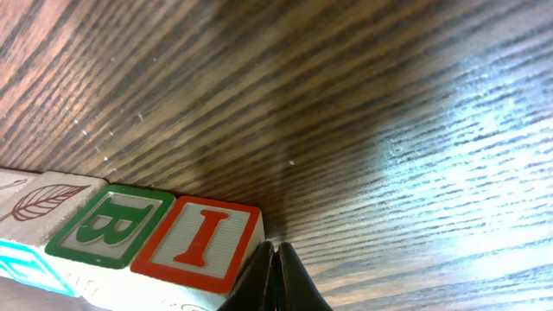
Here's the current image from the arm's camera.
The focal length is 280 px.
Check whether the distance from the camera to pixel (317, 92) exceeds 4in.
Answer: no
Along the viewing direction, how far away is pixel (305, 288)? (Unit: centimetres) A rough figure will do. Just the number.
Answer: 6
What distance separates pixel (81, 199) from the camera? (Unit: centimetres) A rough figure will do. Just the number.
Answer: 10
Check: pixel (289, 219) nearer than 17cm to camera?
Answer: yes
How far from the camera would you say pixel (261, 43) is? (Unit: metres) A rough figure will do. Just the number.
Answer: 0.06
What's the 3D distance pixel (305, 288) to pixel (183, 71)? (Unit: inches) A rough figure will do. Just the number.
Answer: 2
